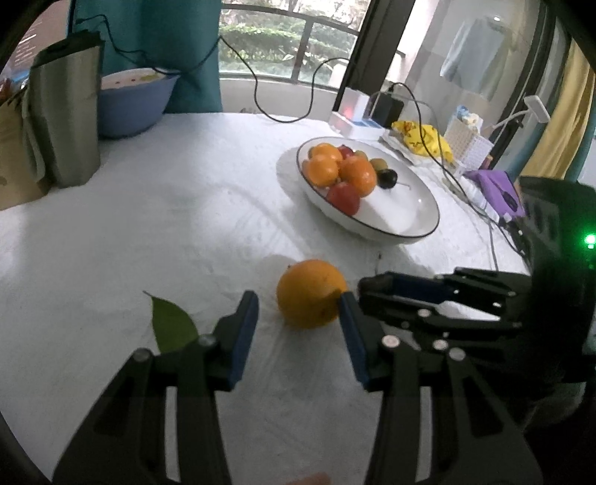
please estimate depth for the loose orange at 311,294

approx. 11.9 centimeters

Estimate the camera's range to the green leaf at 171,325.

approx. 11.6 centimeters

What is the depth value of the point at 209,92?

approx. 28.8 centimeters

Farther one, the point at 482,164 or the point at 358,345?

the point at 482,164

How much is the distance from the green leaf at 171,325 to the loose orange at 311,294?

approx. 8.6 centimeters

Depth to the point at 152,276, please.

approx. 13.5 centimeters

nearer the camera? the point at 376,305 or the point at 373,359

the point at 373,359

